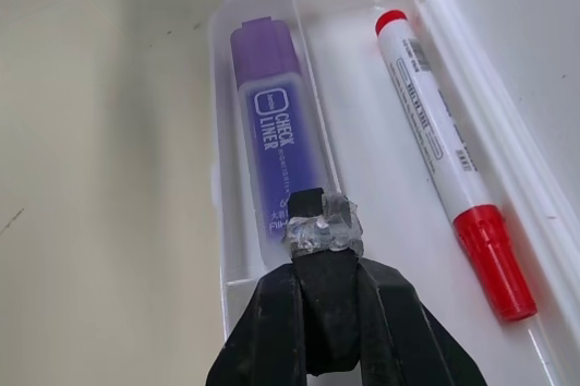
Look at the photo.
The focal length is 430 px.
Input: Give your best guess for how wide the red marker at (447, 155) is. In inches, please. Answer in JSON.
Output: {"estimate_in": 0.5}
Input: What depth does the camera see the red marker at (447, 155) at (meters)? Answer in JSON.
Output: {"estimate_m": 0.146}
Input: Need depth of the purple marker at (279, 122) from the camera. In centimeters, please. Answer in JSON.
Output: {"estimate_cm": 14.7}
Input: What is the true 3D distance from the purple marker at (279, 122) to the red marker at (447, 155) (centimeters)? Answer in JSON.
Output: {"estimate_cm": 5.8}
